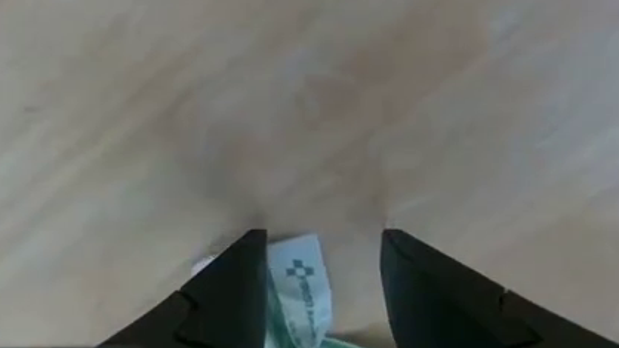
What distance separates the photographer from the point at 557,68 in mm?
100

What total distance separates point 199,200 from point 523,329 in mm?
67

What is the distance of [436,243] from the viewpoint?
11.6 centimetres

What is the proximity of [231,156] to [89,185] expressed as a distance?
0.104 feet

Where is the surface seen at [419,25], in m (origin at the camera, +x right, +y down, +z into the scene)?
(0.021, -0.029, 0.093)

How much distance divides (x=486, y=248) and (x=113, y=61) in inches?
3.70

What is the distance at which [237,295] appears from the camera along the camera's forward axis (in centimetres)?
7.3

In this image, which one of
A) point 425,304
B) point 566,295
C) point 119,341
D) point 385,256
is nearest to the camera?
point 119,341

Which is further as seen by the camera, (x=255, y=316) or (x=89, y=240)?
(x=89, y=240)

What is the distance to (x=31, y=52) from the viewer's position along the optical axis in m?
0.087

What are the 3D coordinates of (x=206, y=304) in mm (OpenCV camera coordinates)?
(-15, 19, 70)

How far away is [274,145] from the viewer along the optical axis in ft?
0.331

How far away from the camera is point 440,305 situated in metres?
0.077

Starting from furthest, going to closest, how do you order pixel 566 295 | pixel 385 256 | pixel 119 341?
pixel 566 295 → pixel 385 256 → pixel 119 341

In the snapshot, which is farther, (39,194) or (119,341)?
(39,194)

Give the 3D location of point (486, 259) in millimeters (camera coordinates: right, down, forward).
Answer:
(43, 21, 120)

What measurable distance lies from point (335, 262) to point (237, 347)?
0.156ft

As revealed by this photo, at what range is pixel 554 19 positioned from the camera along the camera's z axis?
0.313 ft

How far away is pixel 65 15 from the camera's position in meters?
0.085

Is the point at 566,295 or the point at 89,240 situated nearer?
the point at 89,240

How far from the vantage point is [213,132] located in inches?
3.87
